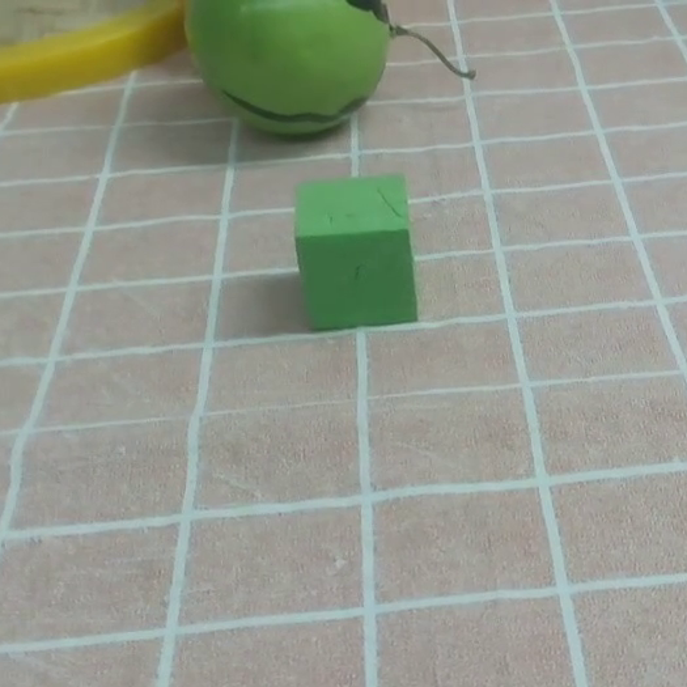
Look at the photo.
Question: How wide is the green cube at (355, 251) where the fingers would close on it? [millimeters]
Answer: Close to 36 millimeters.

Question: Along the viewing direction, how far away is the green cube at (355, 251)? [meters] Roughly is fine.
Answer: 0.36 meters.

